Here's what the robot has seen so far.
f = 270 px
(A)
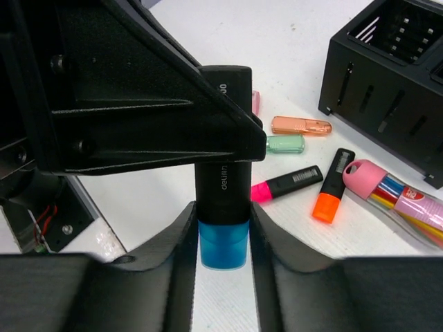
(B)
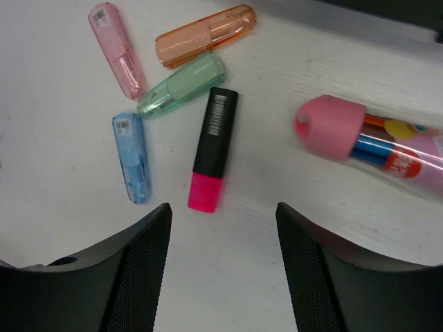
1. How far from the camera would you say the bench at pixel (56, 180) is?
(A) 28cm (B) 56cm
A
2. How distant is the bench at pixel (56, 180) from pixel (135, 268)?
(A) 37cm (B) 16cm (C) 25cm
C
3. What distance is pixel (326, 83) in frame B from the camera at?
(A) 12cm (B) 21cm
B
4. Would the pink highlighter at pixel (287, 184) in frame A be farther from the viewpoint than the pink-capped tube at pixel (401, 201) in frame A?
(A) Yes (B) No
A
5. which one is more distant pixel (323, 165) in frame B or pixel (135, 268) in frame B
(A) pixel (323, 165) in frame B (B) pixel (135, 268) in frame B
A
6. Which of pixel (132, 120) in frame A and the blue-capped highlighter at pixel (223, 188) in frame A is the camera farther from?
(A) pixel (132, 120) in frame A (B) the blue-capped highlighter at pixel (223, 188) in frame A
B
